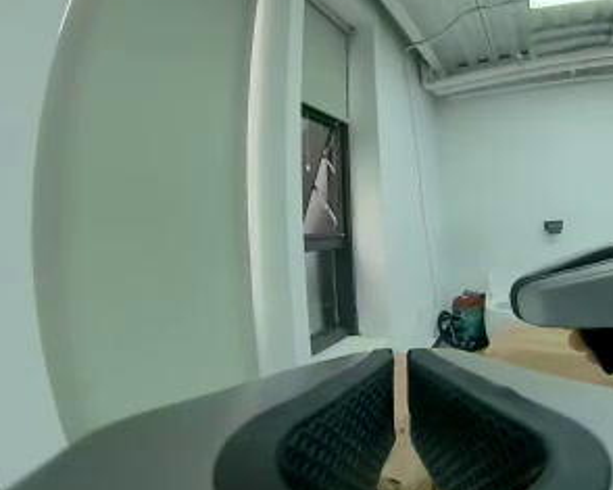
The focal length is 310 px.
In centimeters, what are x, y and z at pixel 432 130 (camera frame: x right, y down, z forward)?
(116.6, -109.2, 267.8)

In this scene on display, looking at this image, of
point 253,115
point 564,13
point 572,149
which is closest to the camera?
point 253,115

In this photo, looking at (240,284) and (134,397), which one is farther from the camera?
(240,284)

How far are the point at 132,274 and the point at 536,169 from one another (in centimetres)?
304.2

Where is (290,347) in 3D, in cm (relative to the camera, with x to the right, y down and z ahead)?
(-7.0, 40.2, 126.1)

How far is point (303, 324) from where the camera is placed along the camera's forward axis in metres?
1.280

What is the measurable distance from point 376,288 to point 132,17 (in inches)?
69.25

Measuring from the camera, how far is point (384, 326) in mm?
1903

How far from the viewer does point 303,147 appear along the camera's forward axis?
72.25 inches

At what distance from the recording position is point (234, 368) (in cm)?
124.3

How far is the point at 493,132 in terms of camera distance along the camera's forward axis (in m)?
2.523

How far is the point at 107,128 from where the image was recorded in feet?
2.830

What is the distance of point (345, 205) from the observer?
6.467 ft

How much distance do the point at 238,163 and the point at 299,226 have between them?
0.345m

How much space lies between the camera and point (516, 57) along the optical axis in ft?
6.769

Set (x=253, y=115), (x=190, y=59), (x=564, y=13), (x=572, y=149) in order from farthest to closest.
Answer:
(x=572, y=149) > (x=564, y=13) > (x=253, y=115) > (x=190, y=59)

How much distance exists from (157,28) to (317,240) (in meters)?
1.290

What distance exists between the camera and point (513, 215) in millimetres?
2487

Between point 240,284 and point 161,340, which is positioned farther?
point 240,284

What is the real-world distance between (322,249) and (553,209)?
85.64 inches

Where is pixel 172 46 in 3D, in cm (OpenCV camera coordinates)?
(-50.4, -65.9, 97.9)

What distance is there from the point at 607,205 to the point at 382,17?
254.2 cm

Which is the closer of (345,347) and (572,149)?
(345,347)
